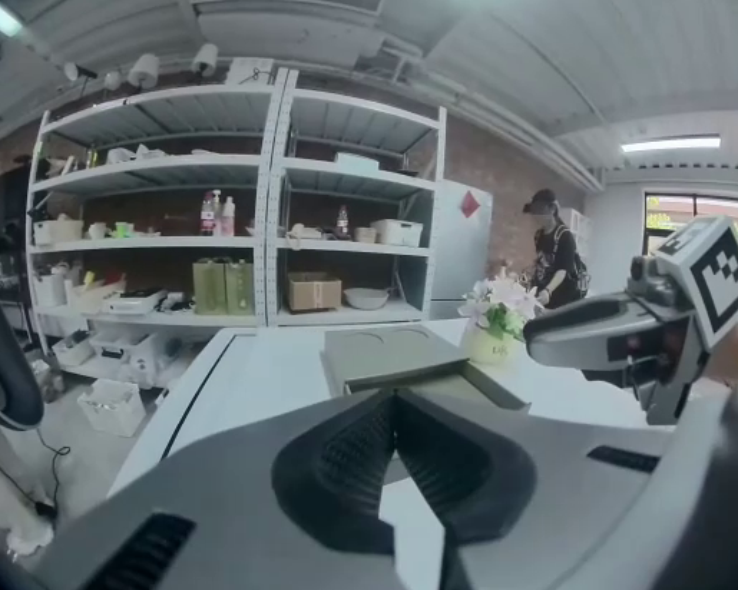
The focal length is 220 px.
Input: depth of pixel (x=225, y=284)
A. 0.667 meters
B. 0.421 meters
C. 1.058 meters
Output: C.
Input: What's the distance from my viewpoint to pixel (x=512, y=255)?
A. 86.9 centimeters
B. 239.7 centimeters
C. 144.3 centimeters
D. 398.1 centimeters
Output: B.
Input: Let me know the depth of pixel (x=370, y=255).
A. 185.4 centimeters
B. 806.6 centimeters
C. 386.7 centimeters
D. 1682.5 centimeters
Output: A.
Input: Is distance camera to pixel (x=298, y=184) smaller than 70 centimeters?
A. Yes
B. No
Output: B.
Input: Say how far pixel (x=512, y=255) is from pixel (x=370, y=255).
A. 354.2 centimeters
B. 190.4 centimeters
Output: B.
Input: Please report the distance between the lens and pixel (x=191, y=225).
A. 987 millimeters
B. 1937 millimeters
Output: A.
